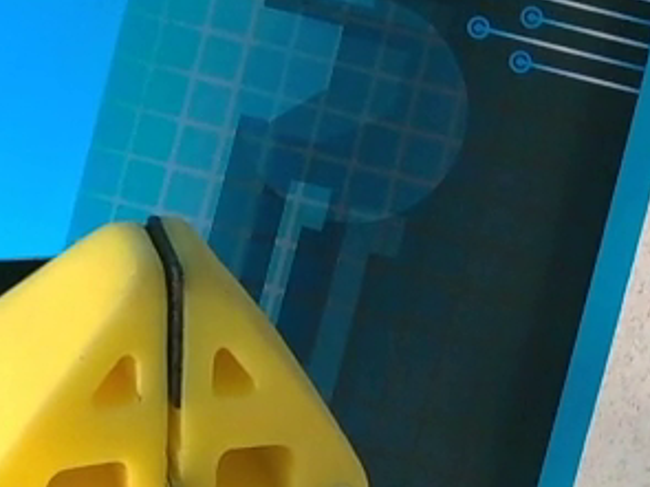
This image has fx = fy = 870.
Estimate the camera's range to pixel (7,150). 0.661 m
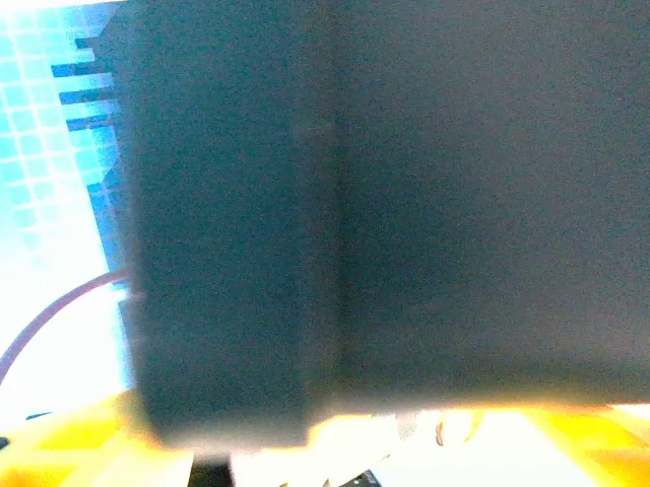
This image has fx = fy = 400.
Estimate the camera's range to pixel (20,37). 0.615 m
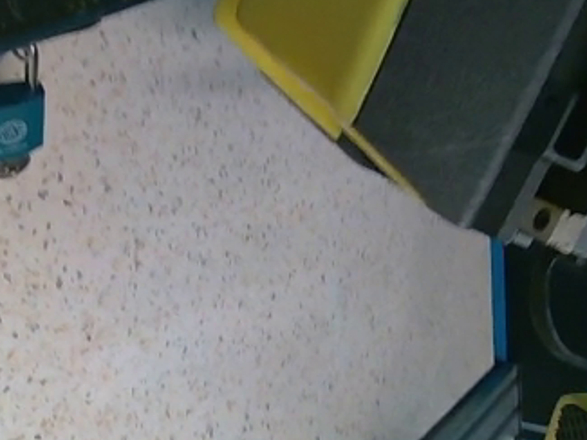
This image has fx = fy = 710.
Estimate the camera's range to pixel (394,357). 0.505 m
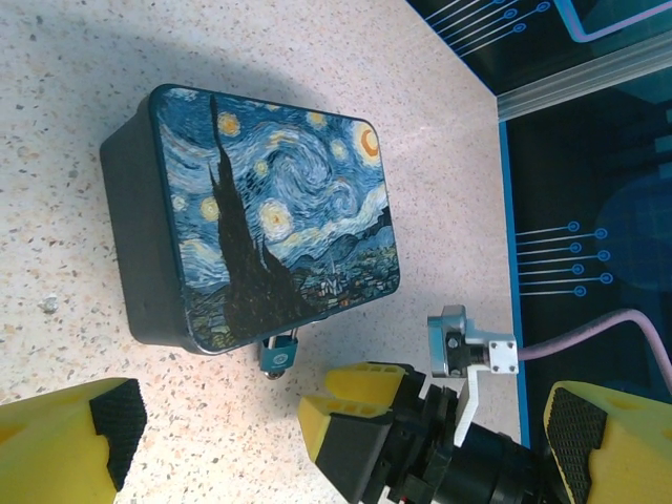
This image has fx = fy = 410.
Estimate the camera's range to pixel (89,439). 0.076 m
